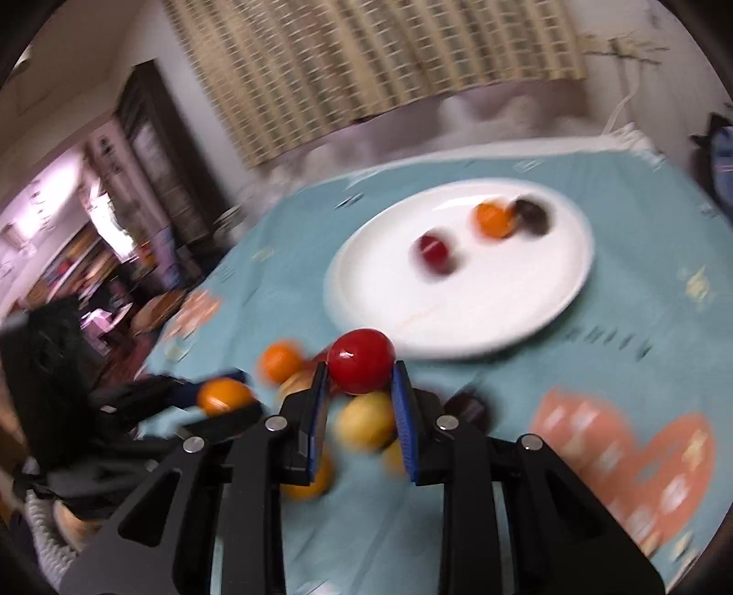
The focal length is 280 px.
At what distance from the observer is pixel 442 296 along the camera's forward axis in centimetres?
24.7

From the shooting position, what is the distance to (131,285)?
2820 millimetres

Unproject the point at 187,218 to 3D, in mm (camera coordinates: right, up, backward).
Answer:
(-1113, 510, -1476)

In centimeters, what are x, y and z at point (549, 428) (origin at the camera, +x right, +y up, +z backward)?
(11.0, -7.6, -12.6)

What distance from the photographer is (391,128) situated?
3.070 feet

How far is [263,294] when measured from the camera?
0.390m

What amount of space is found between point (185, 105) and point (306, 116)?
86.8 centimetres

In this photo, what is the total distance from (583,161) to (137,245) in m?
3.269

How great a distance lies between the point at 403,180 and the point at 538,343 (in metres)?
0.394

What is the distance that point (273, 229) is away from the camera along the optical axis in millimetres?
566

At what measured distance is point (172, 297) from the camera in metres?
1.629

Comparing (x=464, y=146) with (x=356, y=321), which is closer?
(x=356, y=321)

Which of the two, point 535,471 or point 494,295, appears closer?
point 535,471

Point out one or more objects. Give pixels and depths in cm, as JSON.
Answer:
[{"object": "dark fruit", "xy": [532, 215], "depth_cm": 23.2}, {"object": "red fruit", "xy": [433, 250], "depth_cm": 24.8}, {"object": "plate", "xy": [458, 321], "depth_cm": 21.9}]

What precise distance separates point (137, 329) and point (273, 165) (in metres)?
1.565

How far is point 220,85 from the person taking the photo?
902 millimetres

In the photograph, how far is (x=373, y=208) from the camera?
0.437 m

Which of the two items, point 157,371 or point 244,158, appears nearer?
point 157,371
